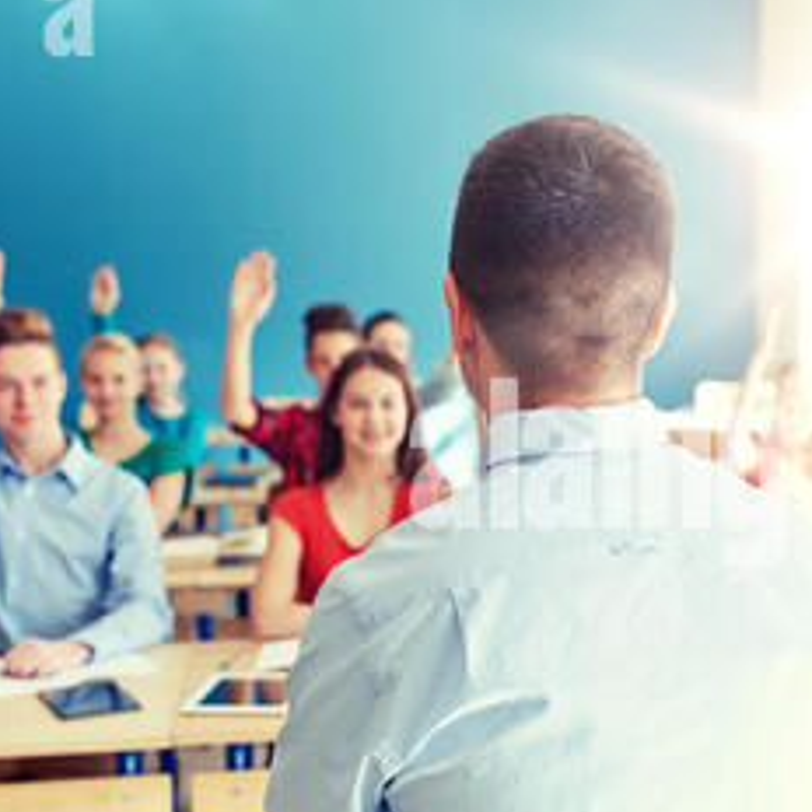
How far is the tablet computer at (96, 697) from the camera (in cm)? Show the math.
Endpoints: (44, 706), (131, 694)
Real span ≈ 13.5 cm
Span in pixels = √((131 - 44)² + (706 - 694)²) = 88 px
Focal length ≈ 1320 px
Distance = focal length × real span / span in pixels = 1320 × 13.5 / 88 = 202.5 cm
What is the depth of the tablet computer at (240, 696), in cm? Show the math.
Endpoints: (185, 705), (285, 705)
Real span ≈ 15.5 cm
Span in pixels = 285 - 185 = 100 px
Distance = focal length × real span / span in pixels = 1320 × 15.5 / 100 = 204.6 cm
